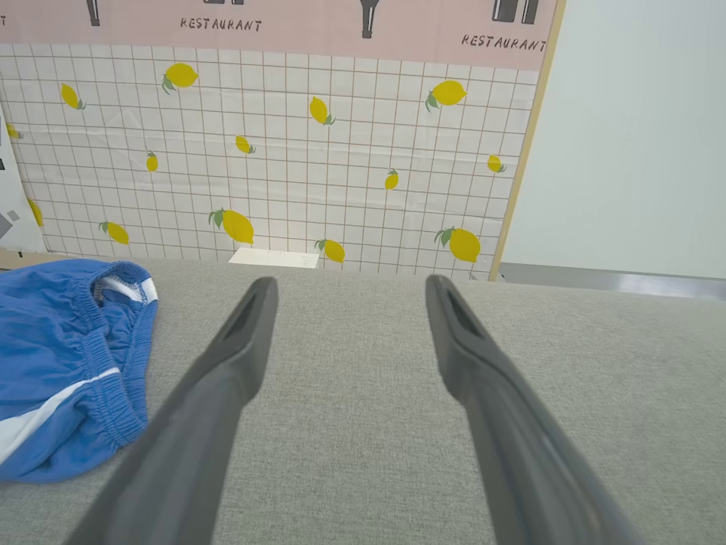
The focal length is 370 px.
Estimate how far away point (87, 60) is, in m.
0.831
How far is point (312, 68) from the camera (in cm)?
81.0
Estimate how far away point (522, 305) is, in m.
0.411
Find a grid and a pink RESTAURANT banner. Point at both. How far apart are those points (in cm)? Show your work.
Grid: at (304, 186), depth ≈ 92.7 cm
Pink RESTAURANT banner: at (488, 33), depth ≈ 75.9 cm
Gap across the image ≈ 48.4 cm
Depth gap = 92.7 - 75.9 = 16.8 cm
Distance = sqrt(gap across the image^2 + depth gap^2) = sqrt(48.4^2 + 16.8^2) = 51.2 cm
